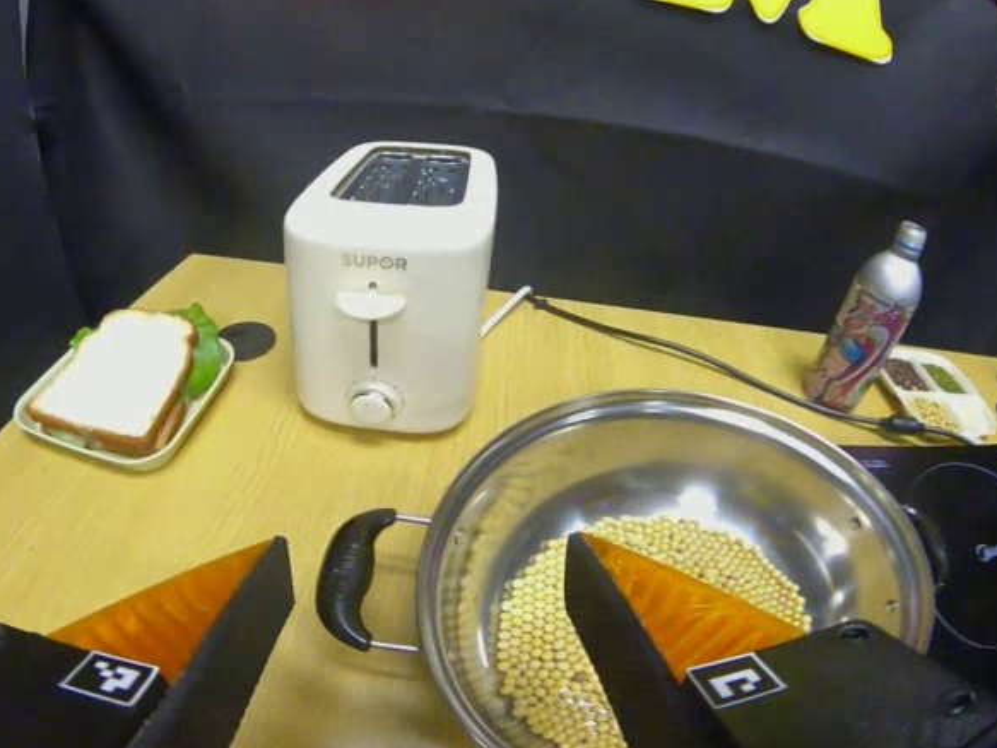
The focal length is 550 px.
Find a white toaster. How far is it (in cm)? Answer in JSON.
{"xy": [389, 286], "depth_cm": 29.1}
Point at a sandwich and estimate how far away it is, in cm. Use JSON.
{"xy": [118, 384], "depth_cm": 31.7}
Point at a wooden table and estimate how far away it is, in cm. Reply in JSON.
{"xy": [72, 534], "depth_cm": 24.8}
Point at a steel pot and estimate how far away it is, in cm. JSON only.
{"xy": [722, 474], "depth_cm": 29.6}
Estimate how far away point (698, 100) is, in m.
0.518
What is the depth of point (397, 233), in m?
0.286
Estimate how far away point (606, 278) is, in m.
0.647
